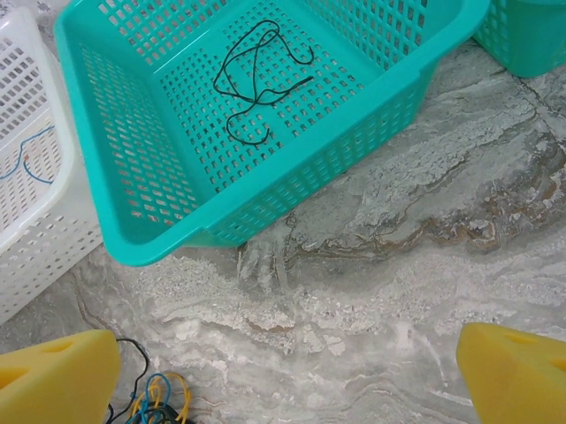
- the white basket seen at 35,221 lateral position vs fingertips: Left: 19.0 centimetres.
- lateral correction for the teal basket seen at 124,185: Left: 11.4 centimetres.
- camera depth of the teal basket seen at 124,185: 24.3 centimetres.
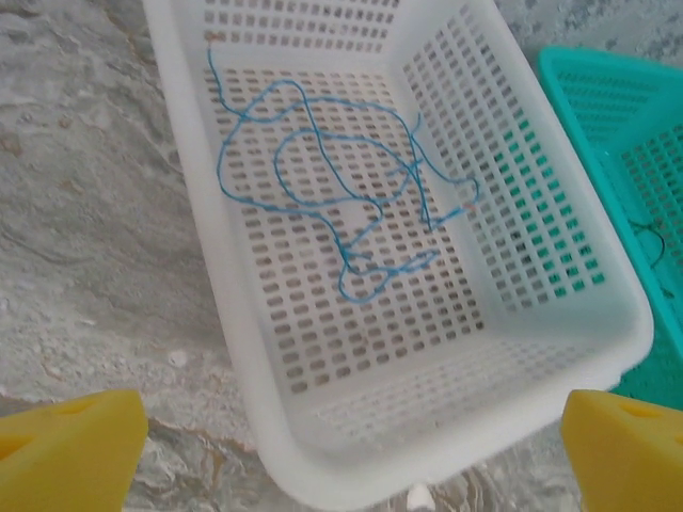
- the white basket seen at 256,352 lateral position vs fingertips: Left: 3.7 centimetres.
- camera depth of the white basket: 16.2 centimetres.
